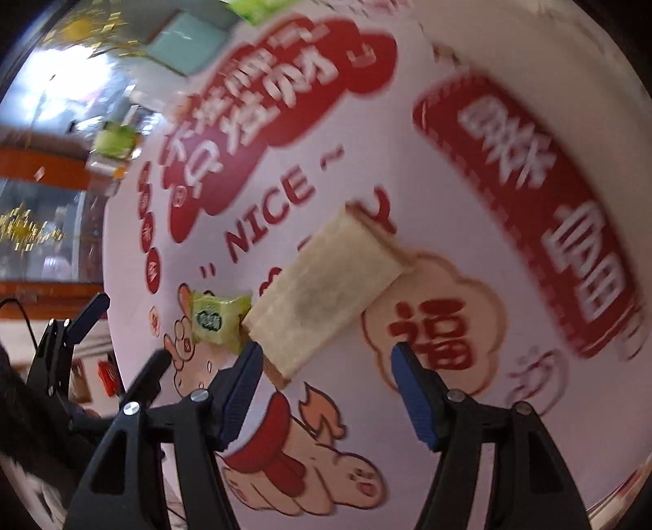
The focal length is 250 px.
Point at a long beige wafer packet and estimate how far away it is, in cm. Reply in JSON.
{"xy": [349, 262], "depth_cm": 13.4}
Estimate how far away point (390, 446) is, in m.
0.130
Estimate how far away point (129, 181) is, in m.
0.364
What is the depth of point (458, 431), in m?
0.056
